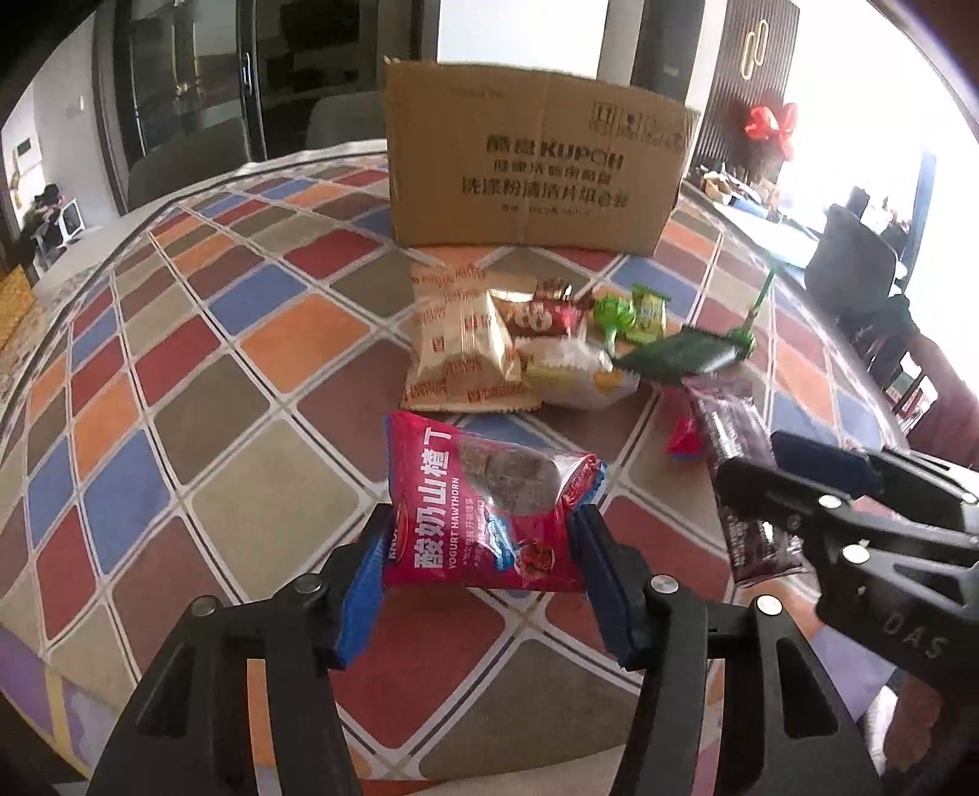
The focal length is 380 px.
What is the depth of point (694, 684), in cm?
4.5
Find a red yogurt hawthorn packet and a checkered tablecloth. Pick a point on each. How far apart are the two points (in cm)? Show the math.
Red yogurt hawthorn packet: pixel (490, 509), depth: about 11.1 cm
Checkered tablecloth: pixel (202, 392), depth: about 17.6 cm
Offset in the image plane: about 17.3 cm
Depth offset = 17.6 - 11.1 = 6.5 cm
Distance = sqrt(offset in the image plane^2 + depth offset^2) = sqrt(17.3^2 + 6.5^2) = 18.5 cm
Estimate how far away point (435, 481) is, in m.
0.110
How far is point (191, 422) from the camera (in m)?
0.163
